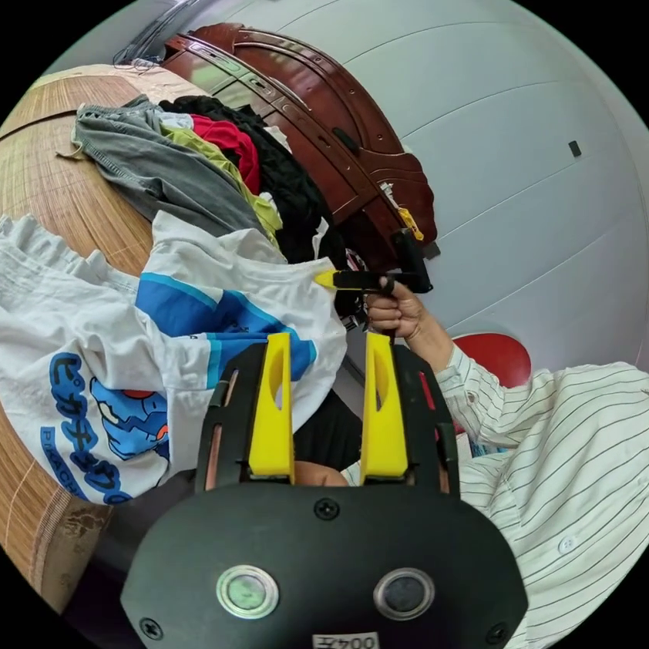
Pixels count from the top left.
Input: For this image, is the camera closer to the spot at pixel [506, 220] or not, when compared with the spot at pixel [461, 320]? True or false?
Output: true
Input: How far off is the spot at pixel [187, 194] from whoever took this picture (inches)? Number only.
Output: 11.8
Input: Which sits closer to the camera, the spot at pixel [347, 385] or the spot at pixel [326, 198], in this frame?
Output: spot at pixel [326, 198]
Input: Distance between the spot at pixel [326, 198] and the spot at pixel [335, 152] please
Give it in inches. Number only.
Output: 10.1
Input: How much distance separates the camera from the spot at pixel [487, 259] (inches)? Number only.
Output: 45.3
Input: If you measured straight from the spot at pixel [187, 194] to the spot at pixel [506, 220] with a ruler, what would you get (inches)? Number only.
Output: 63.7
